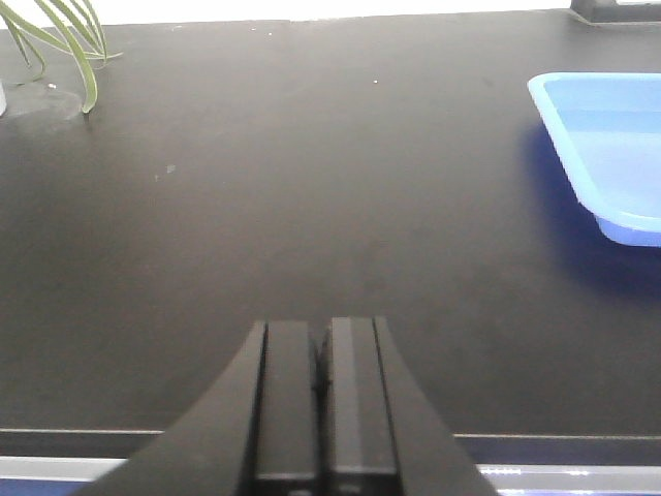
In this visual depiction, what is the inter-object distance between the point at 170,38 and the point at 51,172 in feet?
1.27

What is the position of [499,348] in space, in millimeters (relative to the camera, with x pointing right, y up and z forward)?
(96, -65, 274)

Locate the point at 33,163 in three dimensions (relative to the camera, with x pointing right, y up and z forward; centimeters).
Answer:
(-26.4, 5.8, 47.2)

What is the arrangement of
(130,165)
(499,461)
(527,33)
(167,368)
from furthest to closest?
(527,33) > (130,165) > (167,368) > (499,461)

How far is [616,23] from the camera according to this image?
73.5cm

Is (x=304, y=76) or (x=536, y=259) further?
(x=304, y=76)

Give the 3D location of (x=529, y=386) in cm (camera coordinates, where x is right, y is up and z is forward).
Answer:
(10.3, -7.9, 25.5)

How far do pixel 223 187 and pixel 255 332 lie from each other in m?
0.32

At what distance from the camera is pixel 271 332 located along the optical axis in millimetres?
108

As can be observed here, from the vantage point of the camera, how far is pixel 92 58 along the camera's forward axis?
69.4 cm

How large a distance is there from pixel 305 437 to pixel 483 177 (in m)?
0.36

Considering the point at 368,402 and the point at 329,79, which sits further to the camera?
the point at 329,79

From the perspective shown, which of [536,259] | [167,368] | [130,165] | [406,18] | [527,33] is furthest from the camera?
[406,18]

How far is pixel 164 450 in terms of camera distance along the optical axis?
0.07 metres

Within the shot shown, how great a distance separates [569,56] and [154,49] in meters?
0.55

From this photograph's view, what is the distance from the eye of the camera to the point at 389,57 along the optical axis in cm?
65.9

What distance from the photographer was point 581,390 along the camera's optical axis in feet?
0.83

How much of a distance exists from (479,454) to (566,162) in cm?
22.3

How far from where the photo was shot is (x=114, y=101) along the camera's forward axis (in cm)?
58.3

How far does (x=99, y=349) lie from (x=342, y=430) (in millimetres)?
248

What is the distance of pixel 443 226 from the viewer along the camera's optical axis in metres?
0.36

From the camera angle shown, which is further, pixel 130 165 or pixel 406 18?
pixel 406 18

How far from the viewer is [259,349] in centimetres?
10.3
